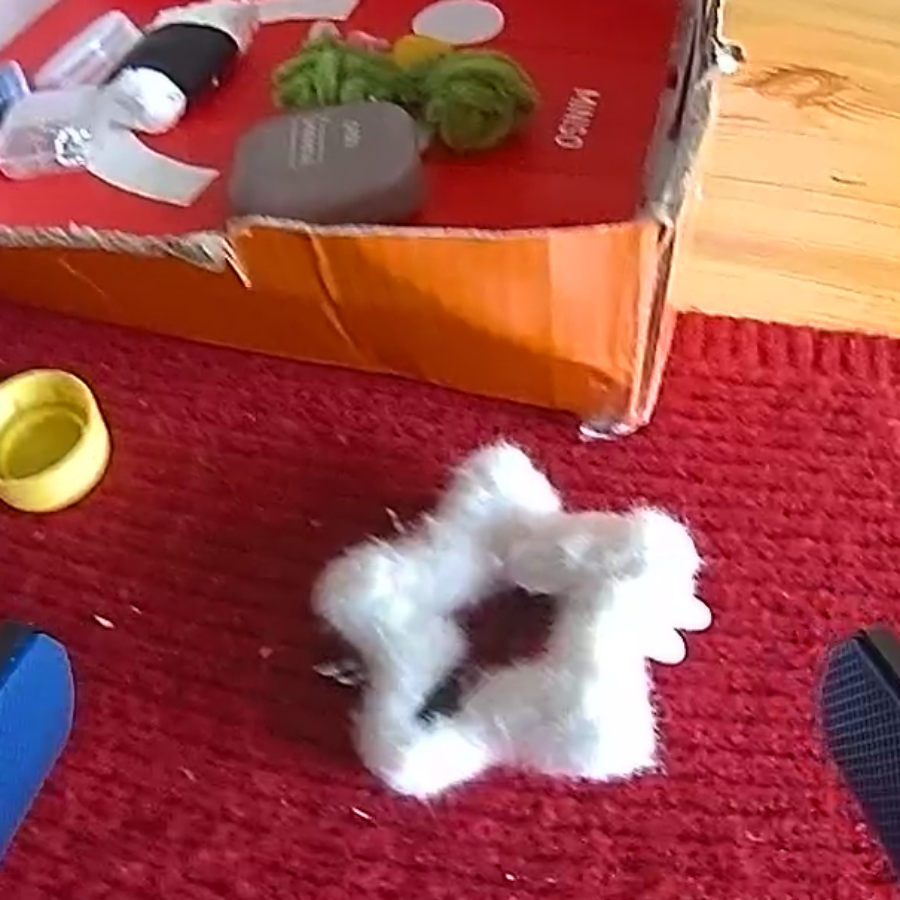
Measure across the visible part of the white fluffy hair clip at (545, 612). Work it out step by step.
True size ≈ 6.2 cm
Opposite edges: (333, 632), (697, 598)
Apparent size = √((697 − 333)² + (632 − 598)²) = 366 px
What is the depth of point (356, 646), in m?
0.153
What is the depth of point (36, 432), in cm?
19.2
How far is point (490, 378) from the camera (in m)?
0.190
